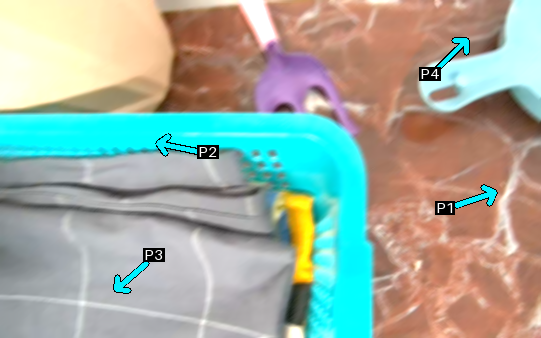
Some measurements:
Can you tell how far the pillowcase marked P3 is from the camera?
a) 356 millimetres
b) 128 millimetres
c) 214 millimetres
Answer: c
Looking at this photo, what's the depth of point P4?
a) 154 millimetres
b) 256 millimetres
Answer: b
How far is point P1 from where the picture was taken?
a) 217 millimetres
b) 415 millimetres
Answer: a
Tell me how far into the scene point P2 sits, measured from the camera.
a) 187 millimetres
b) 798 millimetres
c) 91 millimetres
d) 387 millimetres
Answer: a
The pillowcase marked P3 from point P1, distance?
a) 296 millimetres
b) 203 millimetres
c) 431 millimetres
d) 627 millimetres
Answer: a
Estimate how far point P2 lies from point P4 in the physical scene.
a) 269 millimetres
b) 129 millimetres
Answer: a
